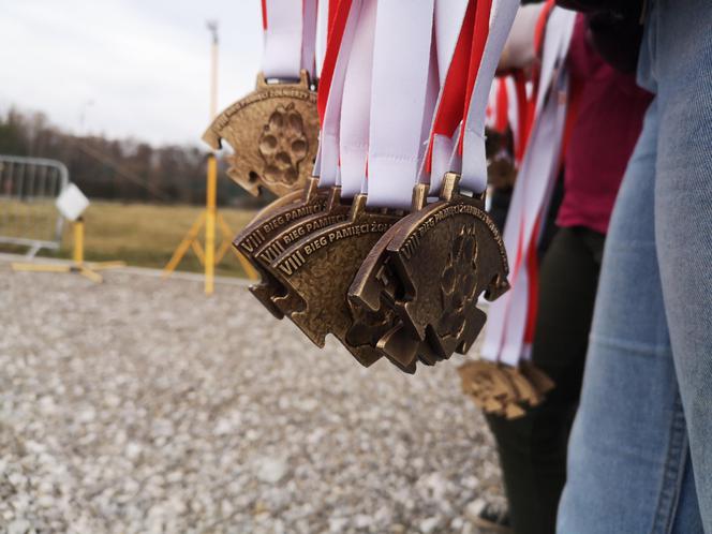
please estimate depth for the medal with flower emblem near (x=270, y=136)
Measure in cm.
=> 41.0 centimeters.
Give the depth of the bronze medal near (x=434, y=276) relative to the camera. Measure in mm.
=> 340 millimeters.
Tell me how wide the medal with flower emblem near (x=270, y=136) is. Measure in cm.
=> 6.0 centimeters.
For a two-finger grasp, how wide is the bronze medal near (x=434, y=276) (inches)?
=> 2.6 inches.
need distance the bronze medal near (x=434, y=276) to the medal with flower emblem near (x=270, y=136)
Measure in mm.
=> 116 millimeters.
